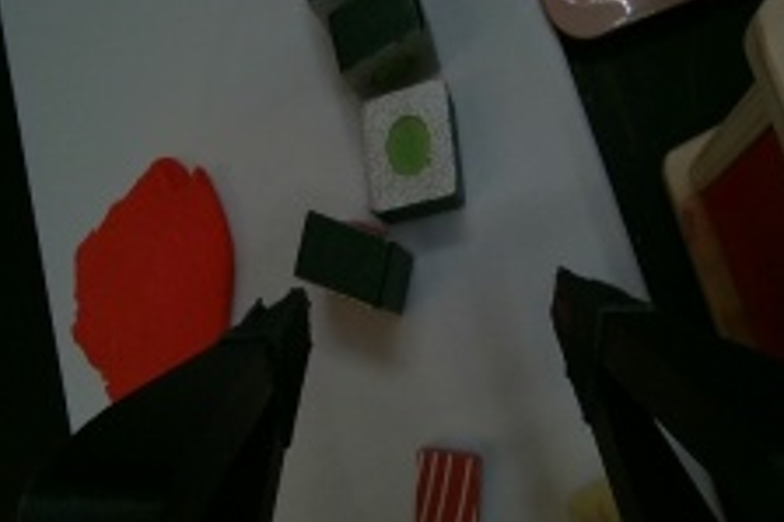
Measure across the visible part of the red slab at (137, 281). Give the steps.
Real size ~ 8.5 cm
Edge pixels: (74, 321), (226, 226)
Apparent size = sqrt((226 - 74)**2 + (321 - 226)**2) = 179 px
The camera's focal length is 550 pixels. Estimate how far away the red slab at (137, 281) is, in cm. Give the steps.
Distance from the camera = focal length * real size / apparent size = 550 * 8.5 / 179 = 26.1 cm
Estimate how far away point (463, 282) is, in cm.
22.4
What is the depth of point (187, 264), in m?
0.249
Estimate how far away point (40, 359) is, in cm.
27.0
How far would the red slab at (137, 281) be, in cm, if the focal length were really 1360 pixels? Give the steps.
Distance from the camera = focal length * real size / apparent size = 1360 * 8.5 / 179 = 64.6 cm
